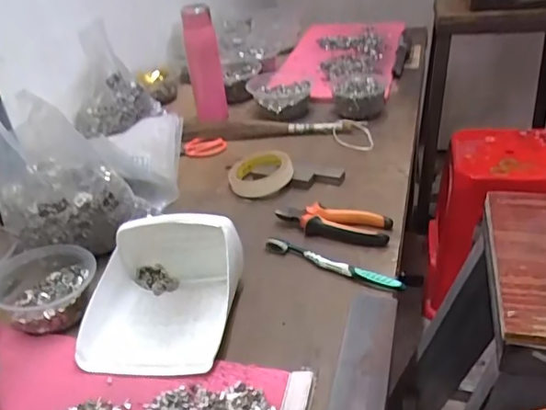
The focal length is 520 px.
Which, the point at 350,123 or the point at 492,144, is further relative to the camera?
the point at 492,144

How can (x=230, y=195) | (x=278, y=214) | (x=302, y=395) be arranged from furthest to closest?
(x=230, y=195) → (x=278, y=214) → (x=302, y=395)

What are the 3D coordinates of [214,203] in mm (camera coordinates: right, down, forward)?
(-90, -2, 802)

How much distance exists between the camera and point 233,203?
0.791m

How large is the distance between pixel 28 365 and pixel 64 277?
0.118 metres

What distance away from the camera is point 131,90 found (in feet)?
3.269

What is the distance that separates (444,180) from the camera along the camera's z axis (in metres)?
1.373

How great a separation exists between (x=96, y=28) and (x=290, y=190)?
1.591 ft

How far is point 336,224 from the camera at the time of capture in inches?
26.61

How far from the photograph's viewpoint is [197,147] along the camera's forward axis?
0.943m

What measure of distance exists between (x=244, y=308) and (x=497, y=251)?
1.133ft

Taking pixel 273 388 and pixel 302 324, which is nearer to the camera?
pixel 273 388

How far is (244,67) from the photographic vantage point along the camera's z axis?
1.184m

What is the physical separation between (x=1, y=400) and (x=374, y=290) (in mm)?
392

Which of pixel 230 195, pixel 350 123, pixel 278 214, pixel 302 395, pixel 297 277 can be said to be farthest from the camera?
pixel 350 123

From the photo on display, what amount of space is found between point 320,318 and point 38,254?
33.8cm

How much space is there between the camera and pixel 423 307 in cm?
152.2

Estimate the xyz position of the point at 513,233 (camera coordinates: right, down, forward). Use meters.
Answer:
(0.328, 0.040, 0.709)

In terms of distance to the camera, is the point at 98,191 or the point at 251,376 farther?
the point at 98,191

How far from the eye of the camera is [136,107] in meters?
1.000

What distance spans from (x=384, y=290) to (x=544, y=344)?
6.99 inches

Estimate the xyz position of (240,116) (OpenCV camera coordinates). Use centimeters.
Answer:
(-6.3, -17.3, 101.1)

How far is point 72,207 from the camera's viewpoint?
1.999ft
